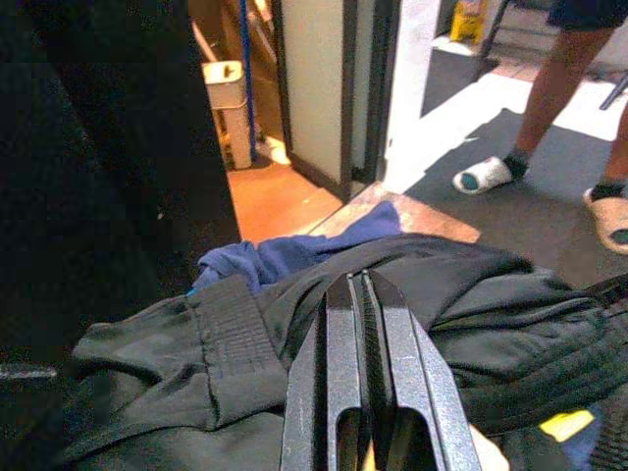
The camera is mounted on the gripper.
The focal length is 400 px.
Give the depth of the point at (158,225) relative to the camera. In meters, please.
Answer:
~0.418 m
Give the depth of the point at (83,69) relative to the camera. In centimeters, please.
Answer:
~30.0 cm
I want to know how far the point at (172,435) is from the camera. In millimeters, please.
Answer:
~159 mm
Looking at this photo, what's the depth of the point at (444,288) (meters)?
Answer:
~0.210 m
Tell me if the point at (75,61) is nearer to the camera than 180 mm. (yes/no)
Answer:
No
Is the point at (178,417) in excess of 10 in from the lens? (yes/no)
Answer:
No
